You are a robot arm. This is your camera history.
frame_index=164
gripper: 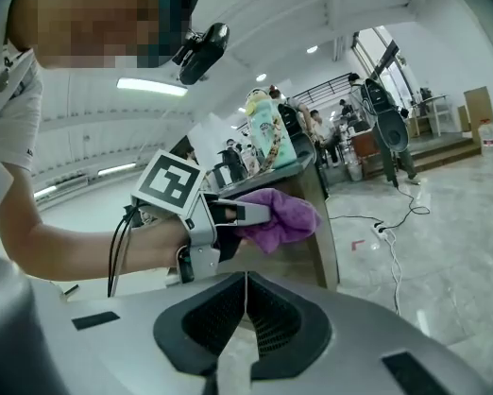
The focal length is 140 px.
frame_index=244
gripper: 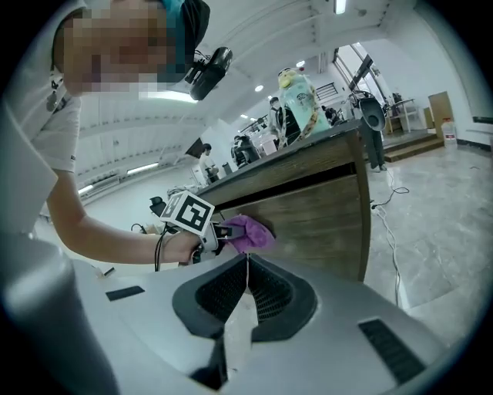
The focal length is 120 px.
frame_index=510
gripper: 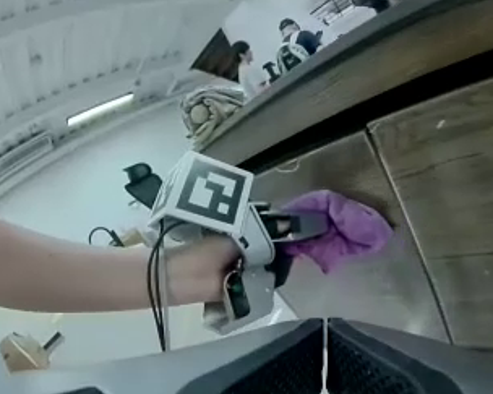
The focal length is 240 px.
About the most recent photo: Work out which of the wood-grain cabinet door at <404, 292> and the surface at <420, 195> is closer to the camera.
The surface at <420, 195> is in front.
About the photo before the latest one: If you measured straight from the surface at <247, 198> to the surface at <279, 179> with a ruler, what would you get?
It comes to 0.3 ft.
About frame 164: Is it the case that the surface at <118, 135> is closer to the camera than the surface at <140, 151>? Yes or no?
Yes
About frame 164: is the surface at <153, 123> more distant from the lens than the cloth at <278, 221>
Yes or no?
Yes
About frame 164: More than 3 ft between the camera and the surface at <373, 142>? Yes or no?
Yes
